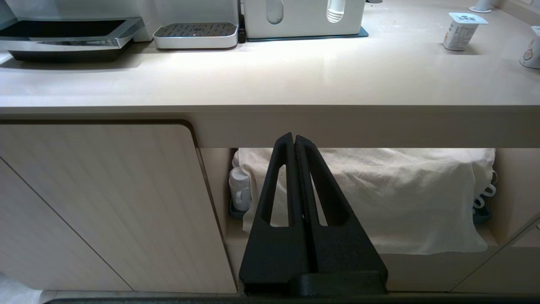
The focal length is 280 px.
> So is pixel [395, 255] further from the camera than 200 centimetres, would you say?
Nope
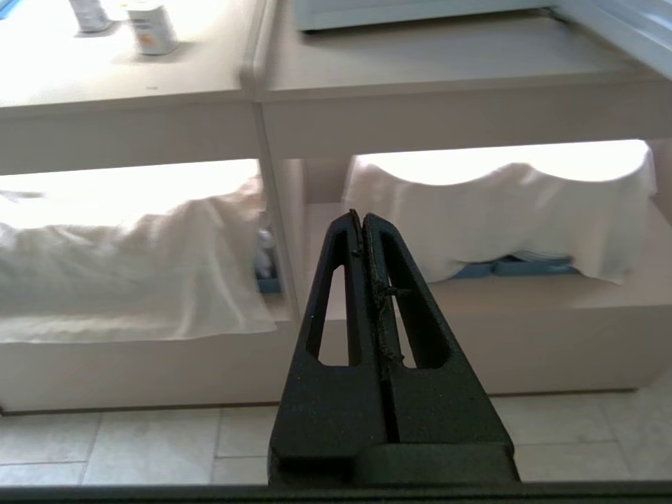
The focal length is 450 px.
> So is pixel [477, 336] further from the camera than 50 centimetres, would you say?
Yep
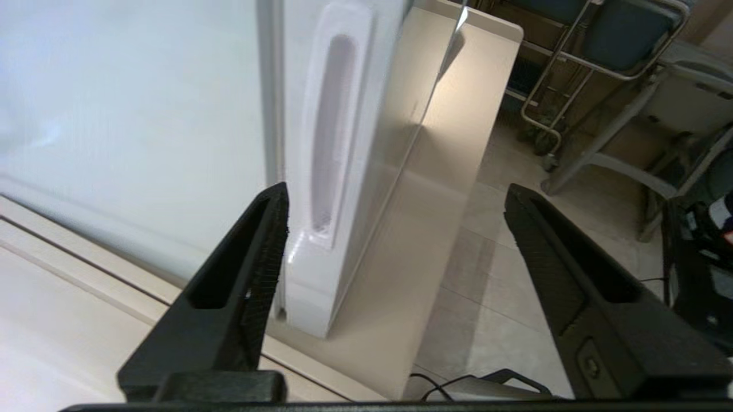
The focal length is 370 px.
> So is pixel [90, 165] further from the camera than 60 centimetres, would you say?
Nope
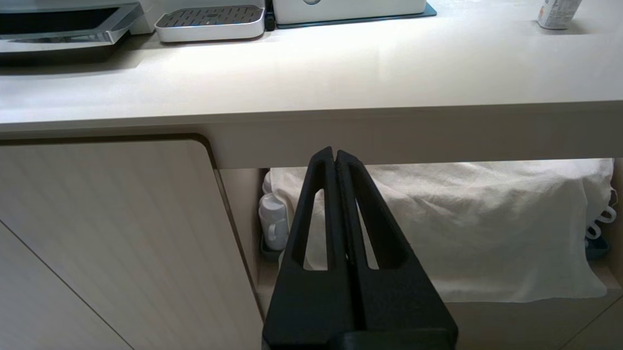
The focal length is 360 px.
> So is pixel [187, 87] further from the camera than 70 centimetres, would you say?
Nope
